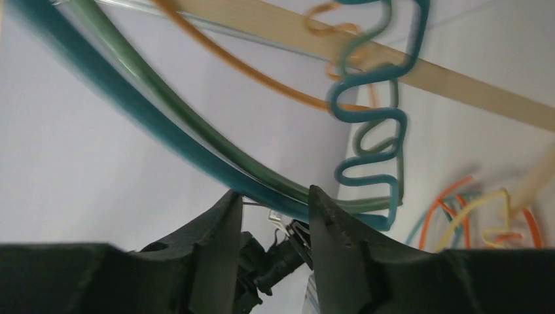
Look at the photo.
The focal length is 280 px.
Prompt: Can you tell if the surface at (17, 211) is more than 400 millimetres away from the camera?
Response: Yes.

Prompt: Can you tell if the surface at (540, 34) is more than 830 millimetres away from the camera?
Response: No.

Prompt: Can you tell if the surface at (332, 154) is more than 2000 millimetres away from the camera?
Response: No.

